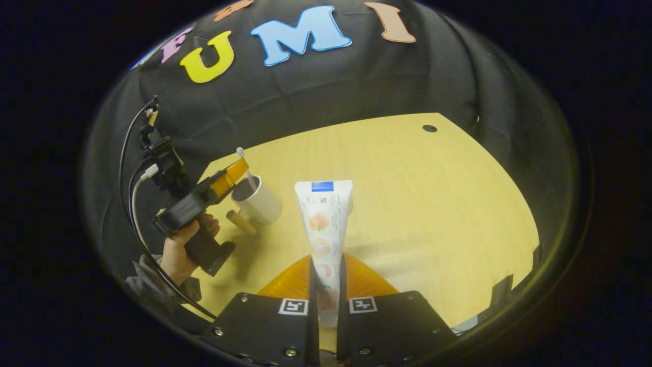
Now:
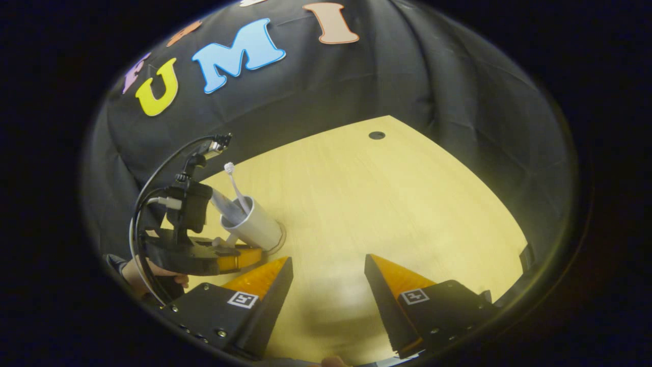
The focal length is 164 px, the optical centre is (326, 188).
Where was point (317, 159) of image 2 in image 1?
[378, 140]
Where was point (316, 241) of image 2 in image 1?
[384, 209]
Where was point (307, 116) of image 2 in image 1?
[366, 101]
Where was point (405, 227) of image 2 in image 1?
[456, 205]
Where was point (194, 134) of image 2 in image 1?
[246, 103]
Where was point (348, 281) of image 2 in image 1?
[412, 246]
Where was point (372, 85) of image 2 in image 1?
[425, 83]
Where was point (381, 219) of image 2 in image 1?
[438, 196]
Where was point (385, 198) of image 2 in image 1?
[441, 180]
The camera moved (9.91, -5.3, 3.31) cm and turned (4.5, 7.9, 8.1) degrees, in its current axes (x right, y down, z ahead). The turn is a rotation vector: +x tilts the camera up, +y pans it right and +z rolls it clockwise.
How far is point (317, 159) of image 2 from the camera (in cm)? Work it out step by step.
In image 1: (378, 140)
Lens distortion: too large to triangulate
Estimated depth ~ 48.1 cm
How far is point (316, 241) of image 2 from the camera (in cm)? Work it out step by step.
In image 1: (384, 209)
Lens distortion: too large to triangulate
Estimated depth ~ 29.1 cm
